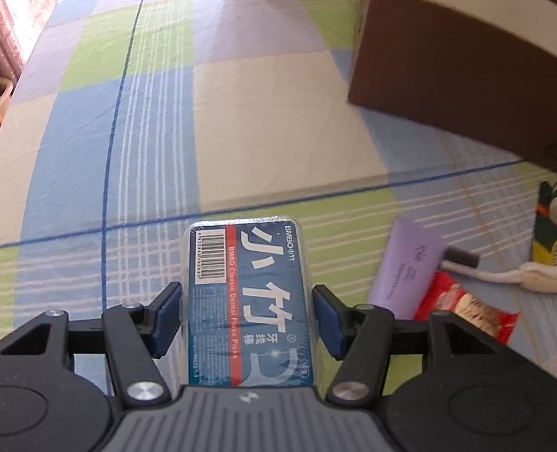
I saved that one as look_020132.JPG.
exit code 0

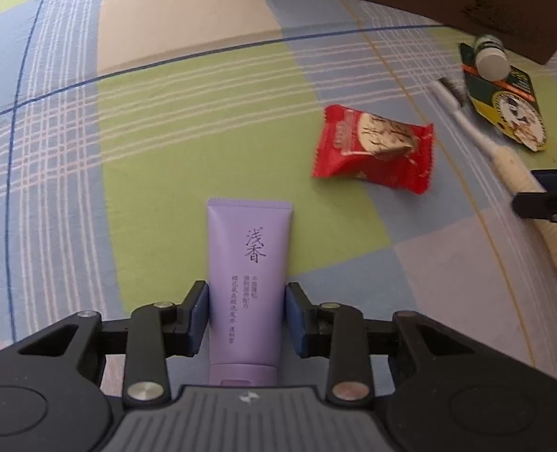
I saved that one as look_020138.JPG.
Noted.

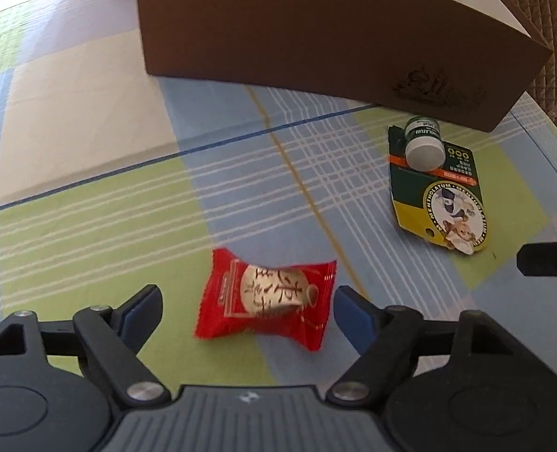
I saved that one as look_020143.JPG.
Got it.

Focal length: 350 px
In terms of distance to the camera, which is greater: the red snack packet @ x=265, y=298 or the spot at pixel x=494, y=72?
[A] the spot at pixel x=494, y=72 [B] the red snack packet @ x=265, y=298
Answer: A
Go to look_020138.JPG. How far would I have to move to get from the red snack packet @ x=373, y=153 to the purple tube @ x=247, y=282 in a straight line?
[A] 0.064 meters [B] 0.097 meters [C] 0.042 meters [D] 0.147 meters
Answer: B
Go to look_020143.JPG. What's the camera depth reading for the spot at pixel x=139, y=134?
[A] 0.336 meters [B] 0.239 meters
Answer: B
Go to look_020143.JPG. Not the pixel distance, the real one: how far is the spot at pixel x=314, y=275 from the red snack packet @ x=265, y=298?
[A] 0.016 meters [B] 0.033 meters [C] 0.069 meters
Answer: B
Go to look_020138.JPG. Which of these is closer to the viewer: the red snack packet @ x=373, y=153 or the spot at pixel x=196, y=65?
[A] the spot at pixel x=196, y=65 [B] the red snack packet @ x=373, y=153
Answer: B
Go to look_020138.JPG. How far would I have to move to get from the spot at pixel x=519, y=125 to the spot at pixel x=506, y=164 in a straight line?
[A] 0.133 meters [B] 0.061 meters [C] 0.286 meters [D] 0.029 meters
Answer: B
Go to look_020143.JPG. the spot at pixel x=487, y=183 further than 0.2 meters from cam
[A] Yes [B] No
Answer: A
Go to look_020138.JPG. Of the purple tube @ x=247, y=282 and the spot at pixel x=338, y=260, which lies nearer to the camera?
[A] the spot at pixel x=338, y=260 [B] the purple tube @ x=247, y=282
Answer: B
